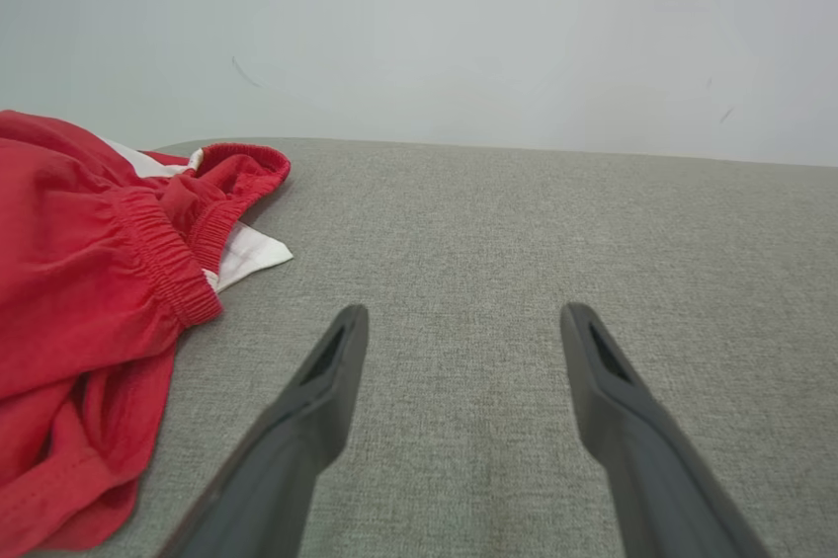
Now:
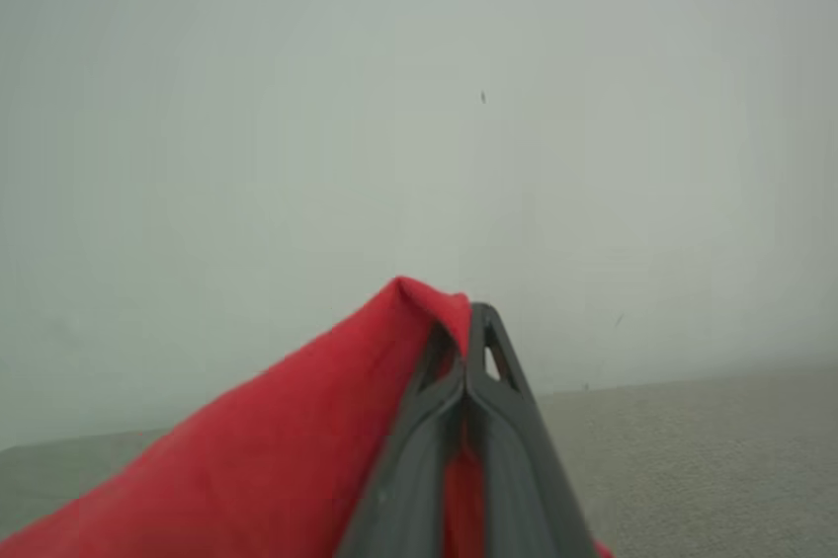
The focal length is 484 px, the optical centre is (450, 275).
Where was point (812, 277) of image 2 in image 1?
out of view
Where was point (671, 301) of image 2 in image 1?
[794, 90]
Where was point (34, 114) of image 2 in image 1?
out of view
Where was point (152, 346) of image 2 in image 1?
[312, 90]
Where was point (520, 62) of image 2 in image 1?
out of view
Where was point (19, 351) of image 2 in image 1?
[213, 88]
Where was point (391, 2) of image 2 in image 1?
out of view
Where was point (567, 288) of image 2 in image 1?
[684, 64]
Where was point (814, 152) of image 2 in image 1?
out of view
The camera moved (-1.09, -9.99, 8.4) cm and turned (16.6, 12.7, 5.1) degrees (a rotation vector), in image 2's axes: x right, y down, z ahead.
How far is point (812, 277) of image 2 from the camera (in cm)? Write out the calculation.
In image 1: out of view, so can't triangulate
Depth ≈ 59.6 cm
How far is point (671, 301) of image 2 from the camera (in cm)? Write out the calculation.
In image 1: (794, 90)
Lens distortion: too large to triangulate
Depth ≈ 56.2 cm
